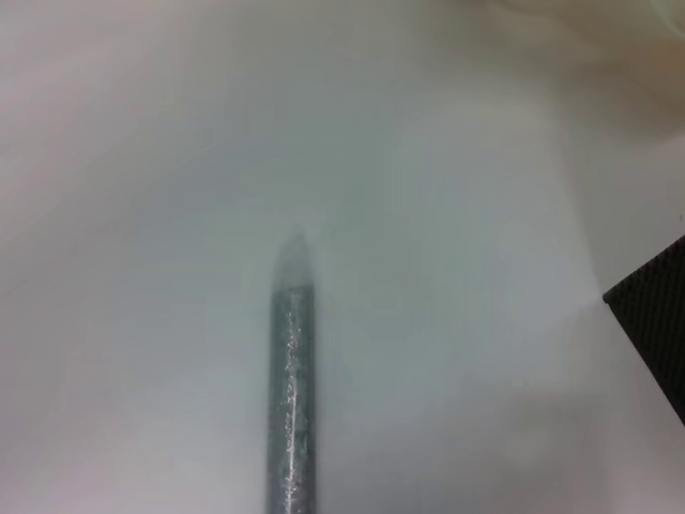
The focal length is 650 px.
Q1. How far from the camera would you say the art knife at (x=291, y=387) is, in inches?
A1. 8.1 in

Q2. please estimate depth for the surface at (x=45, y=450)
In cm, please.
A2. 19.7 cm

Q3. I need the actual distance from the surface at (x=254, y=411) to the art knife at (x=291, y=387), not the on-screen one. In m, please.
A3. 0.014 m

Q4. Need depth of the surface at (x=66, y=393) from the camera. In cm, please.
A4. 20.3 cm

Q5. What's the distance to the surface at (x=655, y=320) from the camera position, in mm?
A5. 197 mm

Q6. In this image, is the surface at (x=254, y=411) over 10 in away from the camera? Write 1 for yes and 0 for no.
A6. 0

